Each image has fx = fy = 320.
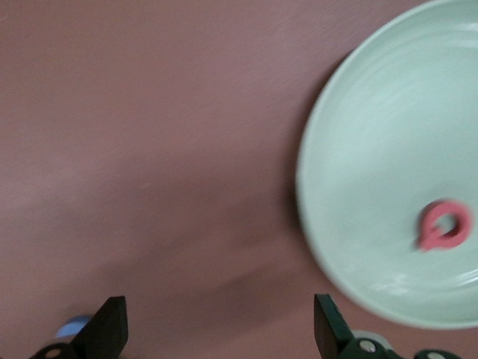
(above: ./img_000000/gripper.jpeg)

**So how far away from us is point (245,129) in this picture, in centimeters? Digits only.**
20.6

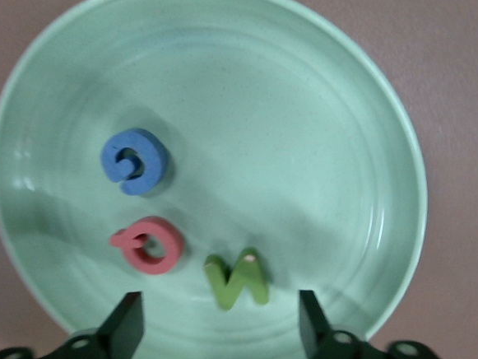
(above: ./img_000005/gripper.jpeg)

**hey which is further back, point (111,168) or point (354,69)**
point (111,168)

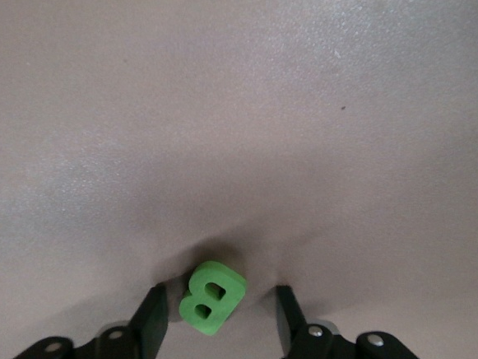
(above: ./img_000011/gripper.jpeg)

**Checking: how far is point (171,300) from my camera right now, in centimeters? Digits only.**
15.6

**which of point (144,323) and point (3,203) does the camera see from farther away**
point (3,203)

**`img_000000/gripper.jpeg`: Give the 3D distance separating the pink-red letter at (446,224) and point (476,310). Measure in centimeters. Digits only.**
6.0

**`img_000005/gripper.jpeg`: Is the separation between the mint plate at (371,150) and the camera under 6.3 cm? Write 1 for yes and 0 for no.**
0

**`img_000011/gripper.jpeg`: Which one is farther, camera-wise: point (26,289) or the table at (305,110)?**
point (26,289)

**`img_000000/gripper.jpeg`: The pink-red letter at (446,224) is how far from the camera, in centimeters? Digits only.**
20.7

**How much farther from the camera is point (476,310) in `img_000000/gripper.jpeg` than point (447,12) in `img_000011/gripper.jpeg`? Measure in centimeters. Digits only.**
7.9

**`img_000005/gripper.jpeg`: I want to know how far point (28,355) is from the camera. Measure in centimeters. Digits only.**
10.1

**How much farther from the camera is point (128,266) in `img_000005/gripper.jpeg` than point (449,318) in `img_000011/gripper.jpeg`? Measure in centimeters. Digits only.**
3.1

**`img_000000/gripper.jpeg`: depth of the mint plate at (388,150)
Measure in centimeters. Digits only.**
20.4

